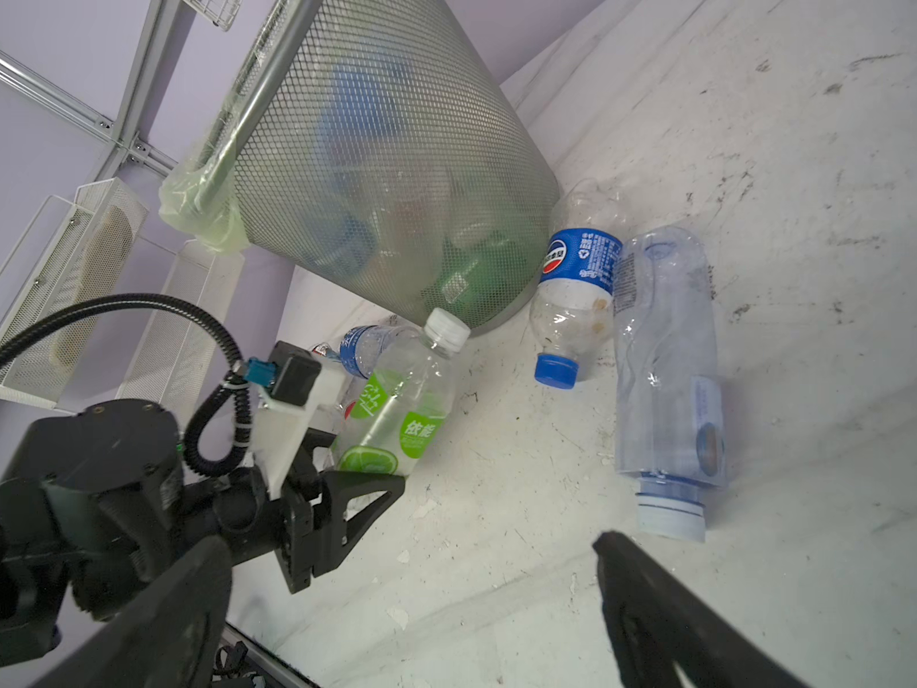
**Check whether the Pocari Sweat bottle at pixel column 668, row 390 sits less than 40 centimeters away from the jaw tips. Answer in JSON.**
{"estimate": true}

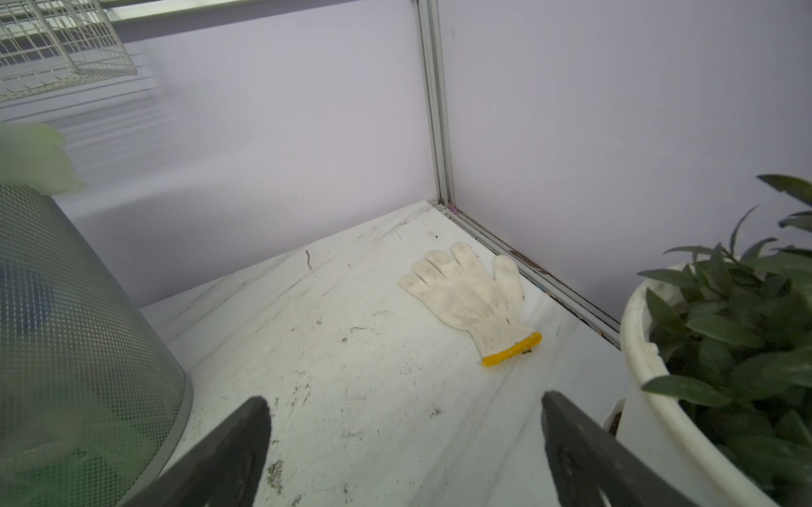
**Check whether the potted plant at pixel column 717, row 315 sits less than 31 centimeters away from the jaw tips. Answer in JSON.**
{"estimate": true}

